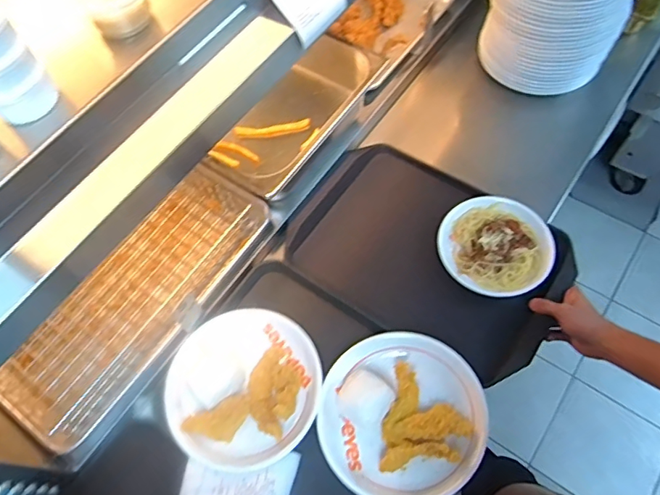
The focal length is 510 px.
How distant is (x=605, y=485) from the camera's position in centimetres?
135.7

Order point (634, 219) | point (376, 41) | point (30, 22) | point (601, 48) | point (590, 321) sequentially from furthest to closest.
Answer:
point (634, 219), point (376, 41), point (601, 48), point (590, 321), point (30, 22)

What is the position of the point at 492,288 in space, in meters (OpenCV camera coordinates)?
(0.245, 0.062, 0.765)

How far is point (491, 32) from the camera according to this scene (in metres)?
0.916

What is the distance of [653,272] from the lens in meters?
1.607

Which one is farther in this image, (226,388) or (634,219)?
(634,219)

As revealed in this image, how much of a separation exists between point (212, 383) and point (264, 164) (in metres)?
0.378

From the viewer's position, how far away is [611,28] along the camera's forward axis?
833 millimetres

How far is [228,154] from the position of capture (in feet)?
2.876

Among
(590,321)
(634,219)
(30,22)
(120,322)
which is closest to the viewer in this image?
(30,22)

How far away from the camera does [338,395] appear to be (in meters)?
0.705

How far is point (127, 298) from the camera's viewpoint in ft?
2.531

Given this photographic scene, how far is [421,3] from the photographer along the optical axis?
1015mm

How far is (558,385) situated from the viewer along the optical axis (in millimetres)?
1485

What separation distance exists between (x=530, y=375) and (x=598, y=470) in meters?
0.294

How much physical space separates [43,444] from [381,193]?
614 mm

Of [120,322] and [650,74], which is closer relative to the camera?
[120,322]

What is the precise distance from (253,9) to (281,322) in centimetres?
42.2

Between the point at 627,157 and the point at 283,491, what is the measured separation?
1.523 m

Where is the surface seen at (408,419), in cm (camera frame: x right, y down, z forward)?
(10.3, 22.5, 66.2)

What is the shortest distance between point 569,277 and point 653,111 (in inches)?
38.72

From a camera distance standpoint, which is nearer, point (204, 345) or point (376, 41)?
point (204, 345)

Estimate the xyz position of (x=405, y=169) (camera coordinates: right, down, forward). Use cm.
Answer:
(13.1, -13.5, 87.5)
